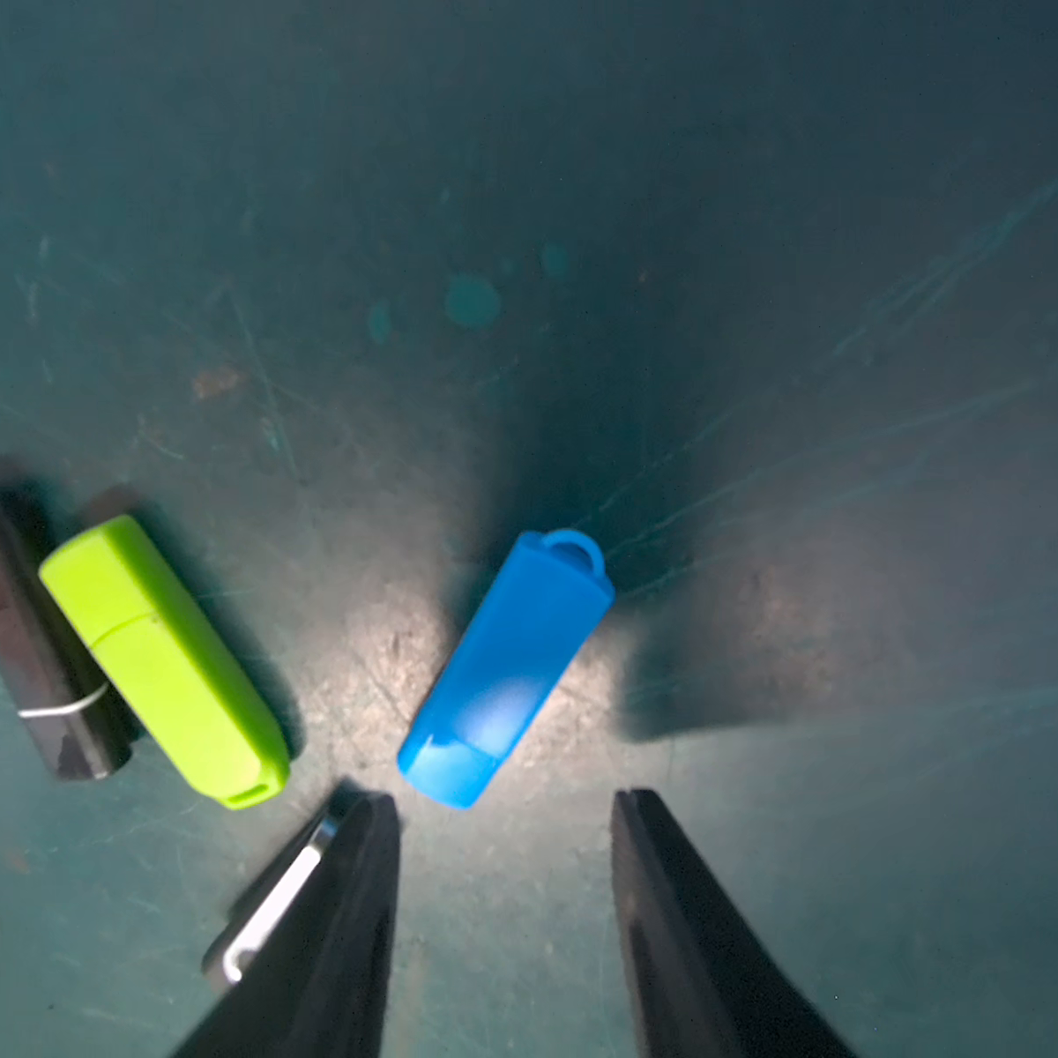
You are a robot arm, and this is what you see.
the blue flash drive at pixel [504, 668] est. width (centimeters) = 1.7
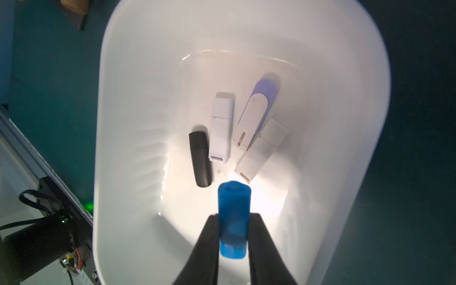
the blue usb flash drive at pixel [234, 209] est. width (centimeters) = 1.5
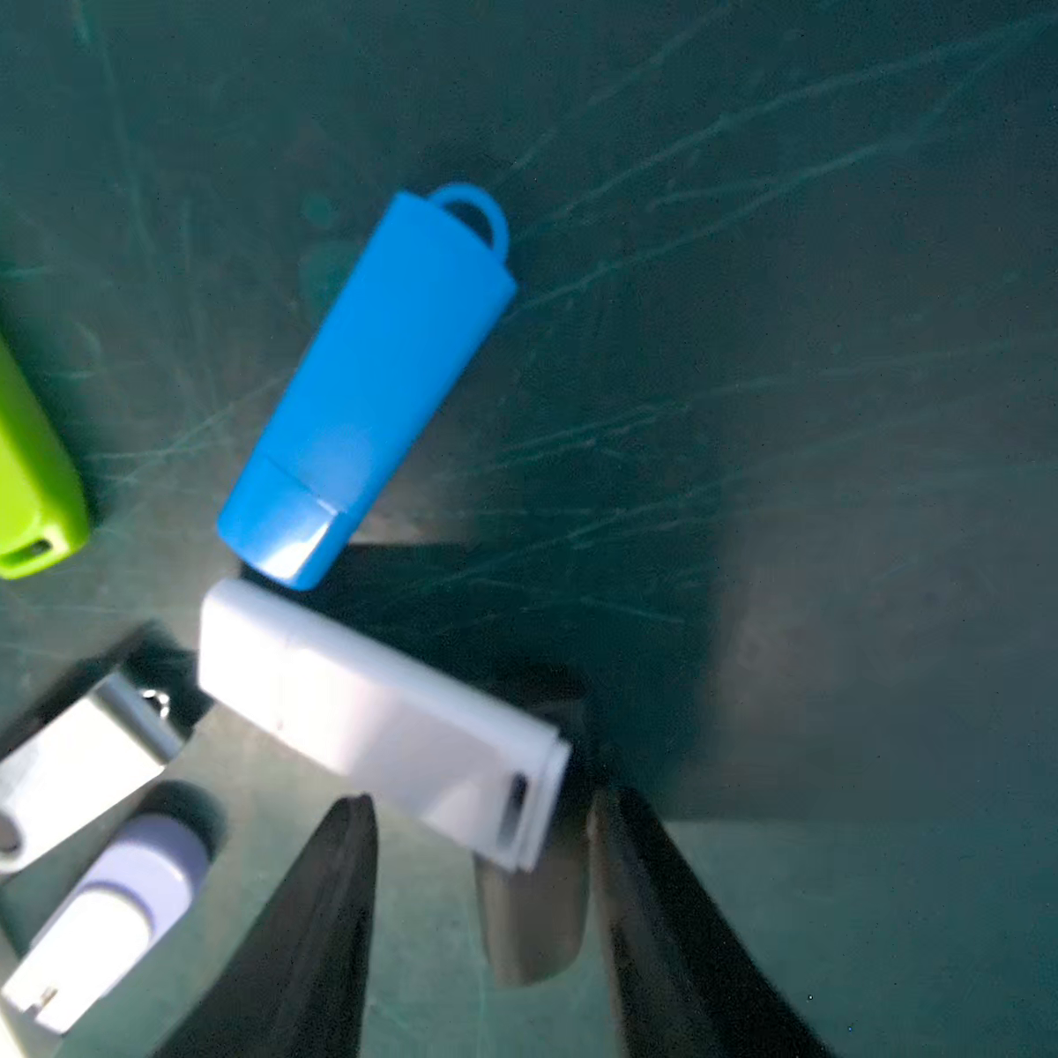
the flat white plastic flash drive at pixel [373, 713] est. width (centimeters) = 2.0
